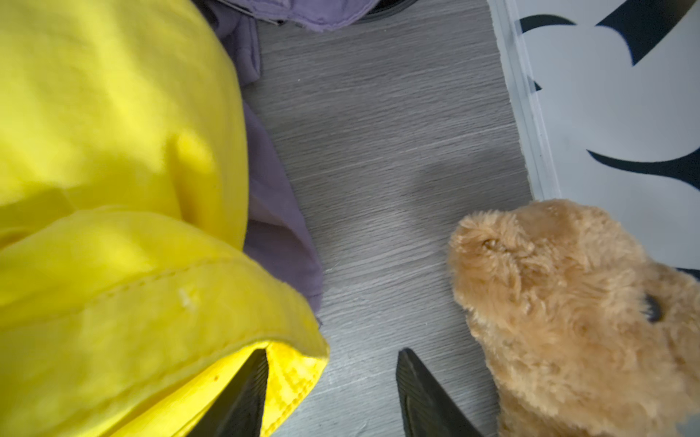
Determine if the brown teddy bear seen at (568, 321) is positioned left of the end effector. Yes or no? no
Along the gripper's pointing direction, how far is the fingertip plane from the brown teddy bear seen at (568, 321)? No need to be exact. Close to 1 in.
